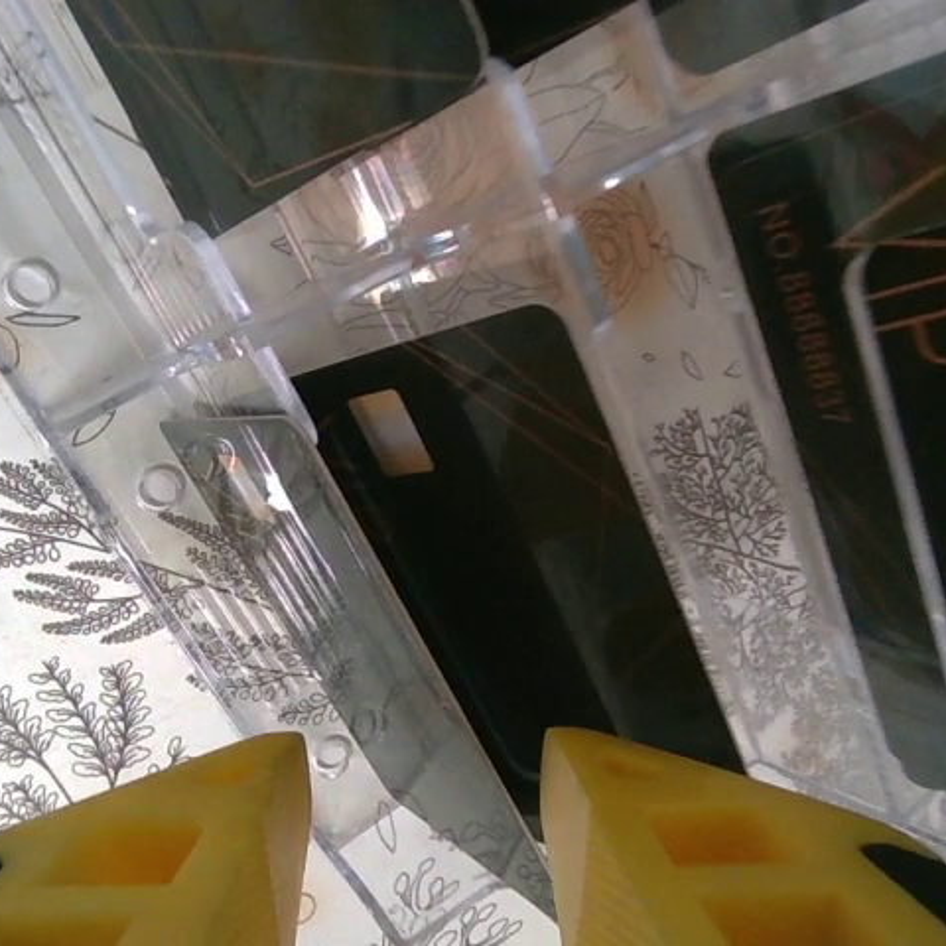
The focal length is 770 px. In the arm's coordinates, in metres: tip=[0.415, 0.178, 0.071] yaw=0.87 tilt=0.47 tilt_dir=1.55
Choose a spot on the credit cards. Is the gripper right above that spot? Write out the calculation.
Credit cards: pixel (509, 570)
Where the gripper would land: (318, 630)
Gap right in the image ≈ 0.010 m
Gap up in the image ≈ 0.024 m
Image right, in the arm's axes = (cos(yaw), sin(yaw)) = (cos(0.87), sin(0.87)) = (0.645, 0.764)
Image up, in the arm's axes = (-sin(yaw), cos(yaw)) = (-0.764, 0.645)
Move = gap right × image right + gap up × image up = 0.010 × (0.645, 0.764) + 0.024 × (-0.764, 0.645) = (-0.012, 0.023) m
Target = tip + move = (0.415, 0.178) + (-0.012, 0.023) = (0.403, 0.201) m
Distance to move = √((-0.012)² + 0.023²) = 0.026 m
Lined up (within 0.02 m)? 0.026 ≥ 0.02, so no
